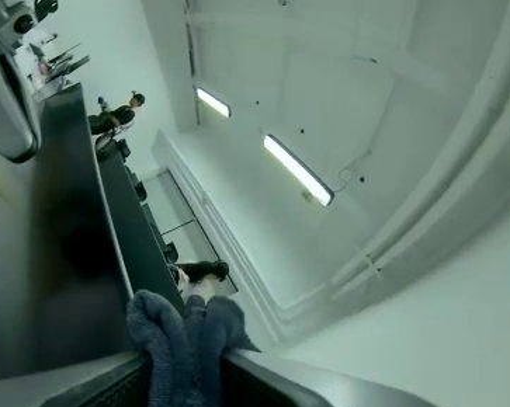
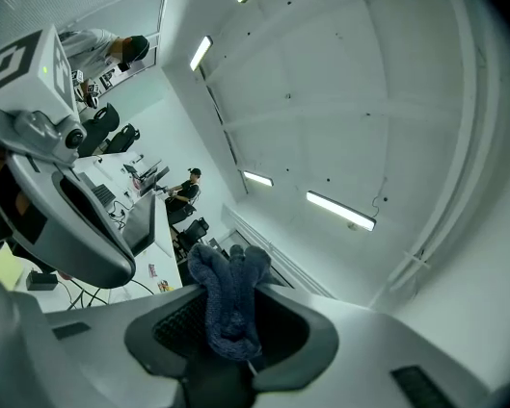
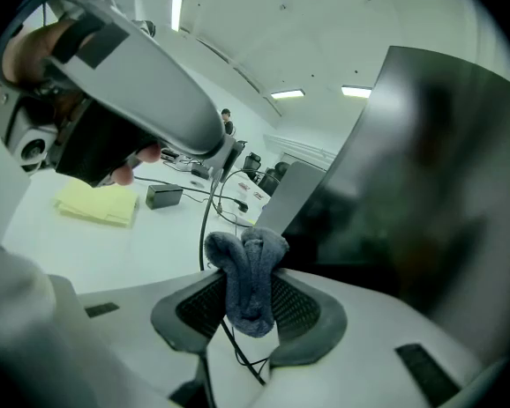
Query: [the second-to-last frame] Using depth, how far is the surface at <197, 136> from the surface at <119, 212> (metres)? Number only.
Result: 4.02
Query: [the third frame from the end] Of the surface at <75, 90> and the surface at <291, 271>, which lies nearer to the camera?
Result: surface at <75, 90>
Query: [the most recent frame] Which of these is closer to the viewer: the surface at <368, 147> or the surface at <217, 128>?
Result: surface at <217, 128>
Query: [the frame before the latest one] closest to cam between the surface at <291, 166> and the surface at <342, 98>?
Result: surface at <342, 98>
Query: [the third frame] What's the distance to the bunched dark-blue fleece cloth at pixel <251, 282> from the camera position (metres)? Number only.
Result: 0.09
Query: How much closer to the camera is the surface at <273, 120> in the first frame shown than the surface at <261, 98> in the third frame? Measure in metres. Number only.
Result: 0.55
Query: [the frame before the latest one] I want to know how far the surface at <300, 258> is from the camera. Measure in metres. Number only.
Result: 3.13
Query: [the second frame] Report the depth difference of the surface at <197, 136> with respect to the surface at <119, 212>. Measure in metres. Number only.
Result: 3.28
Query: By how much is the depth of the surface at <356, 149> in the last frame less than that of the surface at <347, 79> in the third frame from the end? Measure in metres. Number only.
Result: 2.11
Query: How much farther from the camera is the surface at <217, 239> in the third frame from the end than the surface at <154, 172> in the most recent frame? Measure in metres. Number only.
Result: 3.40
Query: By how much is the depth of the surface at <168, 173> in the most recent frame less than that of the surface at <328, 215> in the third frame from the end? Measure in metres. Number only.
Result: 2.66
